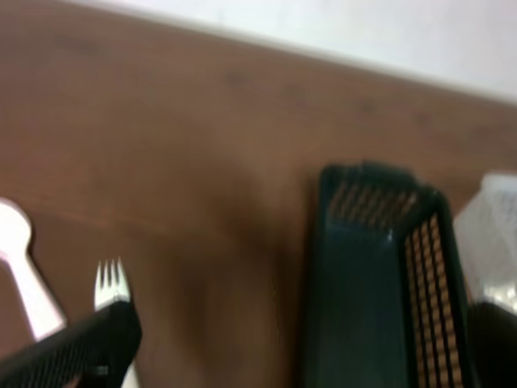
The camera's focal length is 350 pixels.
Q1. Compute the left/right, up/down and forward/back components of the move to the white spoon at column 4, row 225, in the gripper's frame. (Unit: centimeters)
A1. 25.3 to the left; 8.4 down; 18.5 forward

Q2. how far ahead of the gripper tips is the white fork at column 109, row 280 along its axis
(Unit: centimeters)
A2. 16.6

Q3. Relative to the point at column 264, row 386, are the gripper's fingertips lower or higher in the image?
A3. higher

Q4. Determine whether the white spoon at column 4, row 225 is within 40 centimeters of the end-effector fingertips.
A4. yes

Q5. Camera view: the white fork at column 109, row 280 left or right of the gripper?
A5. left

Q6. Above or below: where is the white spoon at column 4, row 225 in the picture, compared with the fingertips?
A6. above

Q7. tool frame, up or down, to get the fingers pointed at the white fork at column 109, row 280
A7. down

